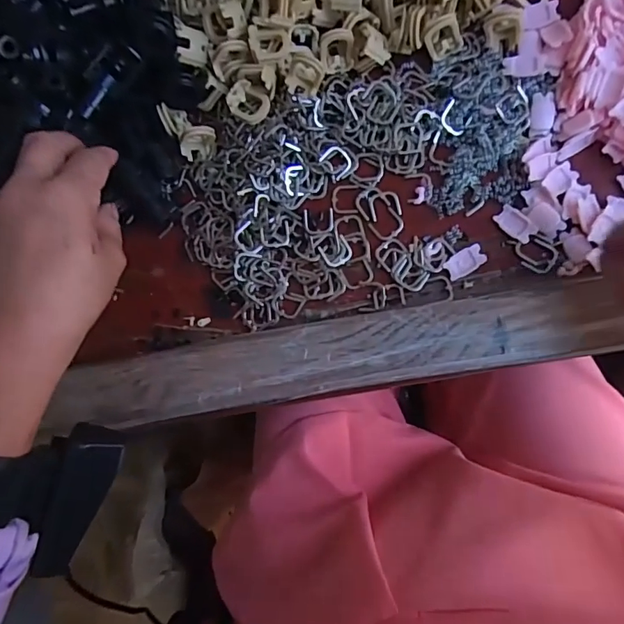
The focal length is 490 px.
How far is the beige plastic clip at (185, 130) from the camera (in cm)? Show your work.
Endpoints: (163, 103), (199, 160)
True size ≈ 4.5 cm
Apparent size = √((199 − 163)² + (160 − 103)²) = 67 px
Distance from the camera = focal length × true size ÷ apparent size = 490 × 4.5 ÷ 67 = 32.9 cm
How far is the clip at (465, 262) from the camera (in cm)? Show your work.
Endpoints: (450, 278), (486, 255)
True size ≈ 2.6 cm
Apparent size = √((486 − 450)² + (278 − 255)²) = 43 px
Distance from the camera = focal length × true size ÷ apparent size = 490 × 2.6 ÷ 43 = 29.6 cm
